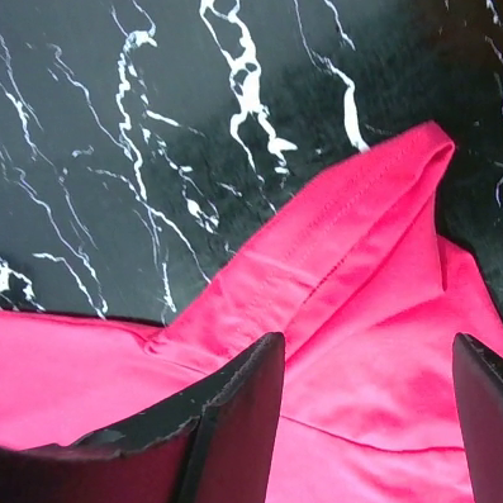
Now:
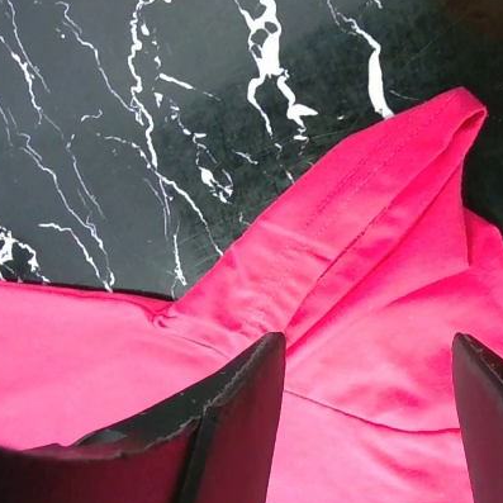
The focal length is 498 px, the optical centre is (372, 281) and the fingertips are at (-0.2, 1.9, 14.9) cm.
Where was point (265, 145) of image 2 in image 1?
[248, 177]
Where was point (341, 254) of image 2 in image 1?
[322, 280]
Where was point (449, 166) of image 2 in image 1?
[422, 196]
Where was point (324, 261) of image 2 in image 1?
[307, 288]
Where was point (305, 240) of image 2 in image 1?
[288, 267]
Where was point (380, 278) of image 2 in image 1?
[360, 303]
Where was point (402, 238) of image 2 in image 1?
[379, 265]
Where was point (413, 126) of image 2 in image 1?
[387, 158]
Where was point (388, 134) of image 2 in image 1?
[364, 167]
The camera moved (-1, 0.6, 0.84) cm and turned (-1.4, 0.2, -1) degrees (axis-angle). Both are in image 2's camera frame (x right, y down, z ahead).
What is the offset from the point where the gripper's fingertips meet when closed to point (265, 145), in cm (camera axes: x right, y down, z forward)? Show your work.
In image 1: (248, 177)
Lens distortion: small
With the camera's turn undone = (248, 177) rotated by (1.4, -0.2, 1) degrees = (247, 162)
Shift in x = 247 - 265 = -18 px
Pixels from centre = 247 - 372 = -125 px
Depth = (focal length · move right - pixels from centre · move ahead) / shift = (498 · (-1) - (-125) · 0.84) / (-18) = (-498 - (-105)) / (-18) = -393 / (-18) = 21.8 cm
Right of the camera = (x - centre x) · depth / focal length = (265 - 372) · 21.8 / 498 = -4.7 cm
Down from the camera = (y - centre y) · depth / focal length = (145 - 281) · 21.8 / 498 = -6.0 cm
Offset = (right, down, depth) - fingertips = (-4.7, -6.0, 21.8) - (-0.2, 1.9, 14.9) = (-4.5, -7.9, 6.9) cm
Between the fingers? no
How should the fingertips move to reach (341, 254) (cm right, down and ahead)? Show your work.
In image 1: (322, 280)
Lens distortion: small
With the camera's turn undone = (322, 280) rotated by (1.4, -0.2, 1) degrees = (320, 267)
Shift in x = 320 - 341 = -21 px
Pixels from centre = 320 - 372 = -52 px
Depth = (focal length · move right - pixels from centre · move ahead) / shift = (498 · (-1) - (-52) · 0.84) / (-21) = (-498 - (-43.68)) / (-21) = -454.32 / (-21) = 21.6 cm
Right of the camera = (x - centre x) · depth / focal length = (341 - 372) · 21.6 / 498 = -1.3 cm
Down from the camera = (y - centre y) · depth / focal length = (254 - 281) · 21.6 / 498 = -1.2 cm
Offset = (right, down, depth) - fingertips = (-1.3, -1.2, 21.6) - (-0.2, 1.9, 14.9) = (-1.1, -3.1, 6.7) cm
Between the fingers? no
